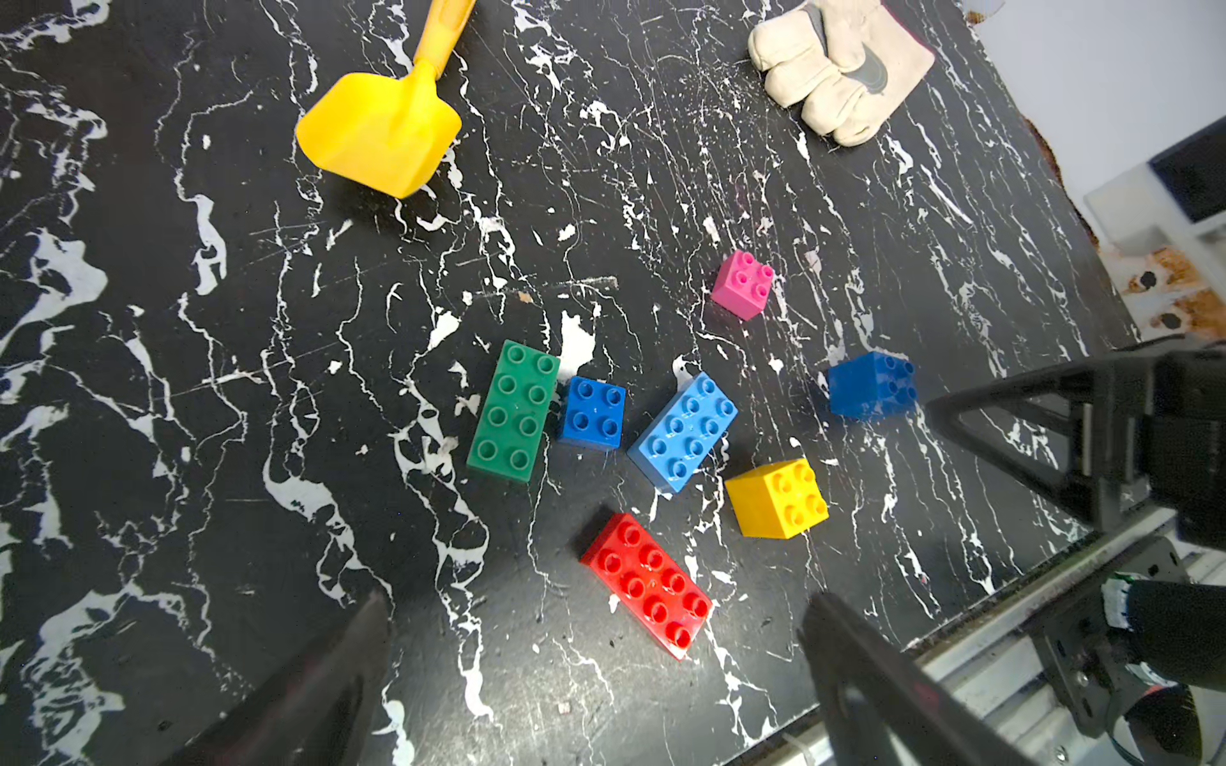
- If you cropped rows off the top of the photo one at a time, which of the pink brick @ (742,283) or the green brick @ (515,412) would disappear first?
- The pink brick
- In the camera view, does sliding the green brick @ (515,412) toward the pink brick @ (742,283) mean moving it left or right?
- Right
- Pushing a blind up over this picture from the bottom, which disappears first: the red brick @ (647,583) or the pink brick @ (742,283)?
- The red brick
